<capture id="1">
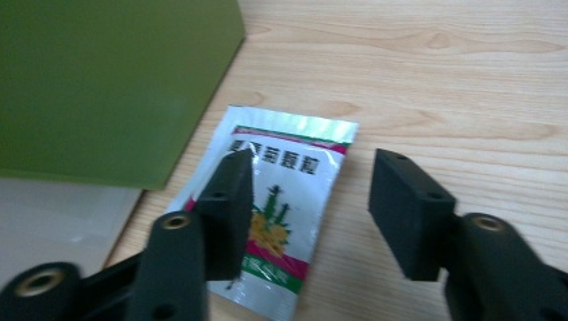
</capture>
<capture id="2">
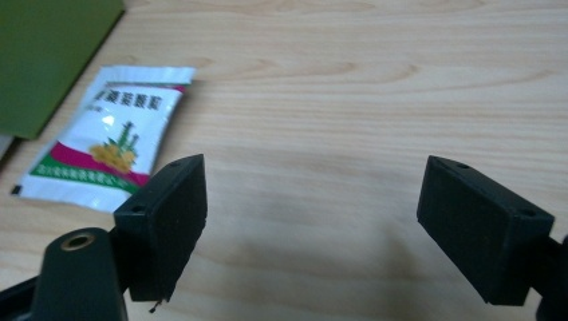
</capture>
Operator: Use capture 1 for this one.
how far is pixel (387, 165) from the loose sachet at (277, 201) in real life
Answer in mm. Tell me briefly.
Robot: About 48 mm.
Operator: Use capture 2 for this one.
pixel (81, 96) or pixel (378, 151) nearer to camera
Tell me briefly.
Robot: Should be pixel (378, 151).
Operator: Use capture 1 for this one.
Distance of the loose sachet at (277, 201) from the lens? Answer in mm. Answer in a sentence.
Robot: I'd estimate 117 mm.
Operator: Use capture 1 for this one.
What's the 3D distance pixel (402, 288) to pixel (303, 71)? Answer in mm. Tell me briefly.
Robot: Looks like 122 mm.
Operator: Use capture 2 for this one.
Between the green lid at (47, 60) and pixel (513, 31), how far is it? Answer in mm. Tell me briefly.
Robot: Straight line: 262 mm.
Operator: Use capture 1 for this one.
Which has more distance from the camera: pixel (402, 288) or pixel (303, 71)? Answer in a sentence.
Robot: It would be pixel (303, 71).
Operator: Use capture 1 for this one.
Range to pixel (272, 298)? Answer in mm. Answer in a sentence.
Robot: The depth is 102 mm.
